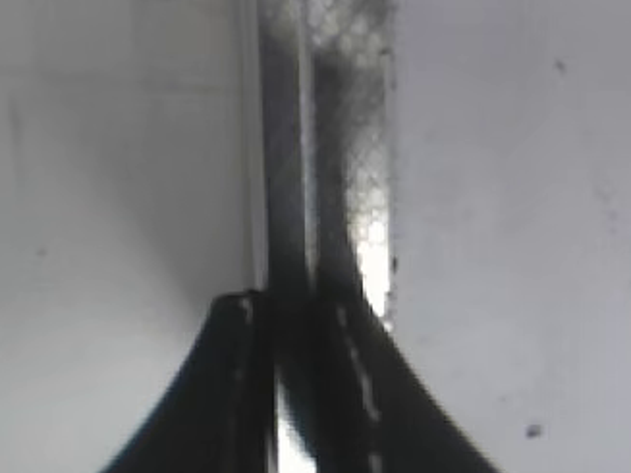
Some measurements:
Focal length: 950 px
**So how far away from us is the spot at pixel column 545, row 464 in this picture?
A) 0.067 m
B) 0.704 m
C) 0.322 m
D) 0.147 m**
D

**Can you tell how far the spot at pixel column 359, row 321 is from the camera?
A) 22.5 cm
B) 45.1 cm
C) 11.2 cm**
C

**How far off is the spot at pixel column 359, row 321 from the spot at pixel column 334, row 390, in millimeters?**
17 mm.

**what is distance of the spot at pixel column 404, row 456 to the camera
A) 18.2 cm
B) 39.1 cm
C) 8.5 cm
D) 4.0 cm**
C

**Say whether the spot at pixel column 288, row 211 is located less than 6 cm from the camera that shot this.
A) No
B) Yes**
A

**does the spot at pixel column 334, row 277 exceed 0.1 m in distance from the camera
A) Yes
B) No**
A

